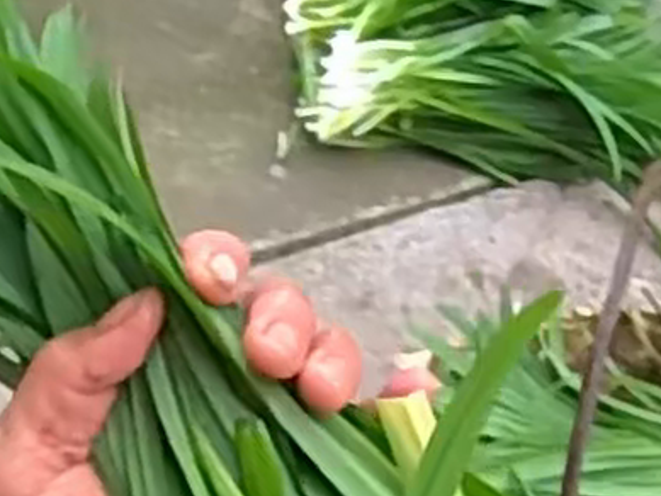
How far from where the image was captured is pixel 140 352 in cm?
34.0

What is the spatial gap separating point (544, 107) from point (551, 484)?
0.390 metres

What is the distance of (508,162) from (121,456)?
816 millimetres

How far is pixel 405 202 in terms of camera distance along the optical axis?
3.694 feet

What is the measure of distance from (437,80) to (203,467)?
0.824 m

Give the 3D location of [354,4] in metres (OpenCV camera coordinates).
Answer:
(0.022, -0.235, 1.181)

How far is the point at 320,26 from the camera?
3.904ft

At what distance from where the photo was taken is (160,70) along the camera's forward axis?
1308 millimetres

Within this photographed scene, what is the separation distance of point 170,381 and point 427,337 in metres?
0.547

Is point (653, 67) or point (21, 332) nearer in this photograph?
point (21, 332)

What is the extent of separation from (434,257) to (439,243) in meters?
0.016

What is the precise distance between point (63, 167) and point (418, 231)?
2.528ft

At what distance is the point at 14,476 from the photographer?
1.134ft

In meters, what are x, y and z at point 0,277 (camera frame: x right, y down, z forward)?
(-0.090, 0.007, 0.359)

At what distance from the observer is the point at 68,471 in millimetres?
352

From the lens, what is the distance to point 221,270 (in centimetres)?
34.5

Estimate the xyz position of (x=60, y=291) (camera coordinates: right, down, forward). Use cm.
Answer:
(-7.3, 1.1, 35.5)

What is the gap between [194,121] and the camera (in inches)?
48.98

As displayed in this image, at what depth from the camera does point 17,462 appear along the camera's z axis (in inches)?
13.59
